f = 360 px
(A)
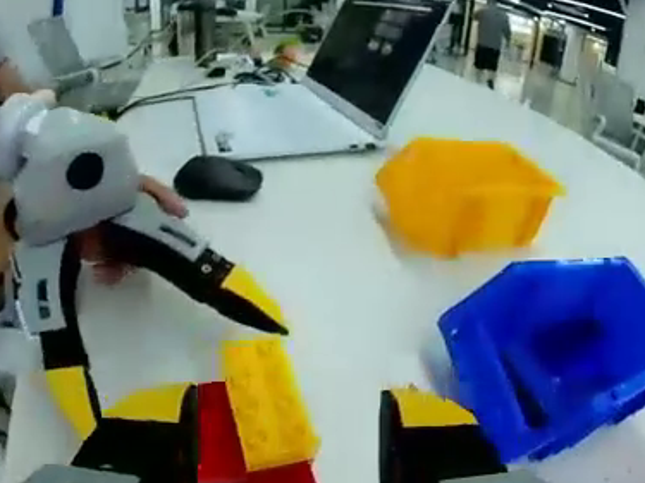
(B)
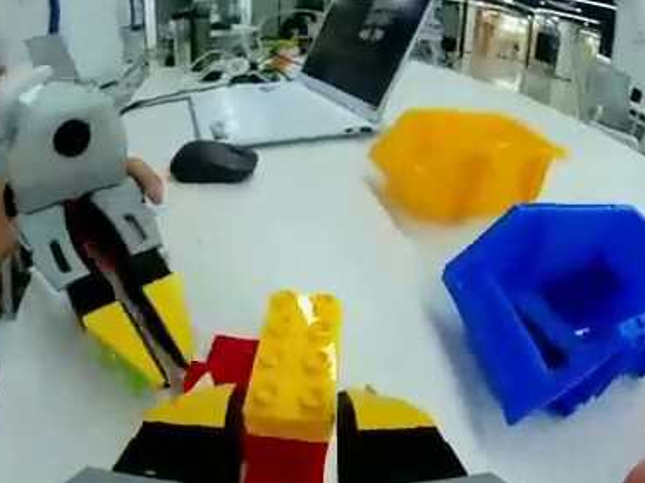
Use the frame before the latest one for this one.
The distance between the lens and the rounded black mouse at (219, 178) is 37.4 cm.
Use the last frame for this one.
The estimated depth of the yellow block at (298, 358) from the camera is 12.5 cm.
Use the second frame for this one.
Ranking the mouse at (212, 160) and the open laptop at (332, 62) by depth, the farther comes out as the open laptop.
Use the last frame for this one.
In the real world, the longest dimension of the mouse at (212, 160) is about 9.4 cm.
